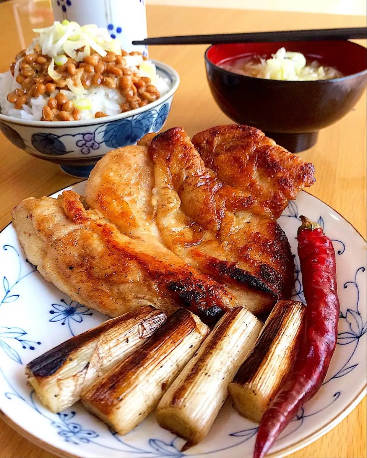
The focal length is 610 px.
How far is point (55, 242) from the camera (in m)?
0.30
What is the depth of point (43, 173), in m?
0.42
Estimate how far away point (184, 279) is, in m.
0.29
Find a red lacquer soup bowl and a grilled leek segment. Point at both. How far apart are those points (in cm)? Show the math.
Red lacquer soup bowl: pixel (289, 97), depth ~ 38.5 cm
Grilled leek segment: pixel (207, 377), depth ~ 25.1 cm
Difference across the image ~ 15.6 cm
Depth difference = 38.5 - 25.1 = 13.4 cm
Total distance = sqrt(difference across the image**2 + depth difference**2) = sqrt(15.6**2 + 13.4**2) = 20.6 cm
